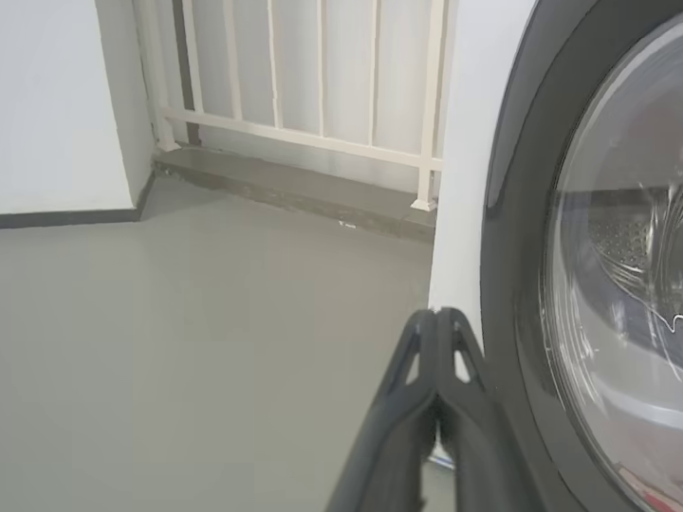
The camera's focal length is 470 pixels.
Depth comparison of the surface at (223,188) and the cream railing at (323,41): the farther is the surface at (223,188).
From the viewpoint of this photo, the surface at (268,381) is 0.8 m away.
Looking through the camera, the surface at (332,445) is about 0.7 m away.
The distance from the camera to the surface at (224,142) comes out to 1.6 m.
